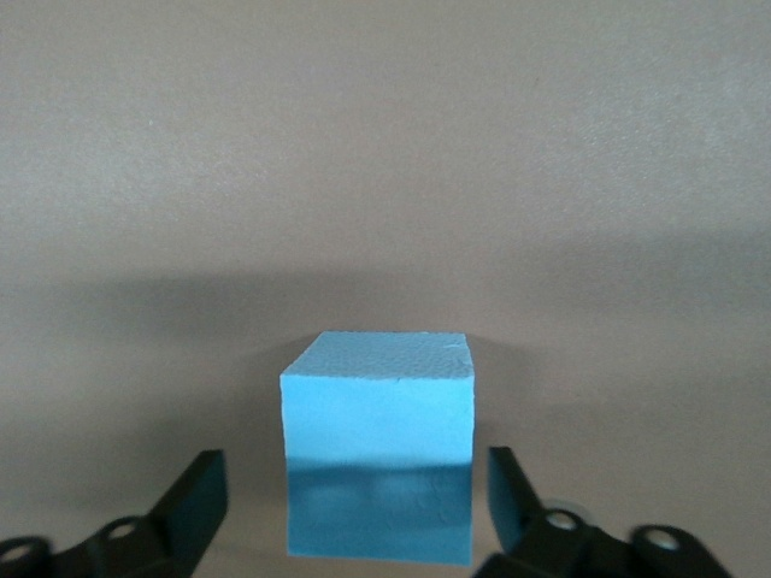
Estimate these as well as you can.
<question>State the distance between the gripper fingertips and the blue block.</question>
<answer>Estimated at 35 mm.</answer>
